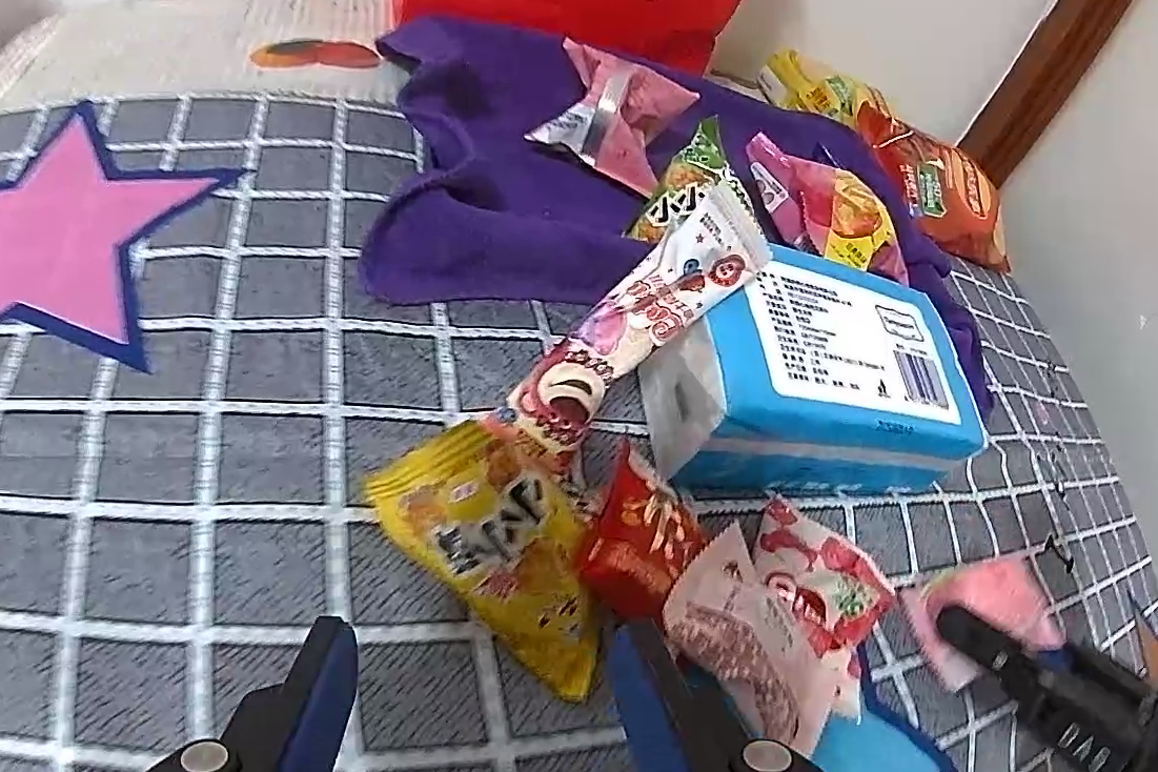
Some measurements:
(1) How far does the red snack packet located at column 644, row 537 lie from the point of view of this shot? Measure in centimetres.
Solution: 18.7 centimetres.
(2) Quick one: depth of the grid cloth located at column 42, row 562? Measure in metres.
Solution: 0.167 metres.
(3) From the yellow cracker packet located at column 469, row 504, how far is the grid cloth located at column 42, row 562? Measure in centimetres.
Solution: 13.6 centimetres.
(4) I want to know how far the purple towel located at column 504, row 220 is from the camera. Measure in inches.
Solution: 9.3 inches.
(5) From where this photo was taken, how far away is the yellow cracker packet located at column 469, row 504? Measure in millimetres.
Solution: 168 millimetres.
